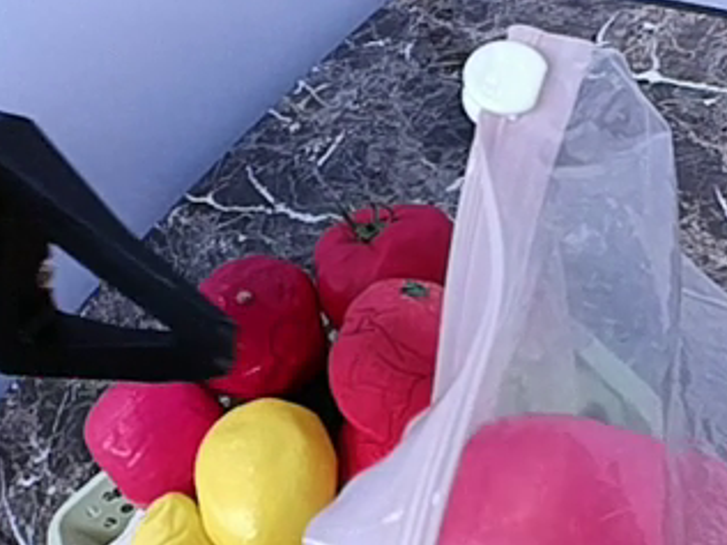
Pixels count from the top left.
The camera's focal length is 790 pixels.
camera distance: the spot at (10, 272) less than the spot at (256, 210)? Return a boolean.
true
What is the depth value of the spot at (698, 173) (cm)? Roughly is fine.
47
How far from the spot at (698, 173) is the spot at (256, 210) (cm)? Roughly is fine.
36
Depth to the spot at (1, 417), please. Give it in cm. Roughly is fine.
67
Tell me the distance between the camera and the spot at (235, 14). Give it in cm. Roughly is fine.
77
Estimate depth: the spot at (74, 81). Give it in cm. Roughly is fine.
69
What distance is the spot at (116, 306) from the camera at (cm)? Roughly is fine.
69
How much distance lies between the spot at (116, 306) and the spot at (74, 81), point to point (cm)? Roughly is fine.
21
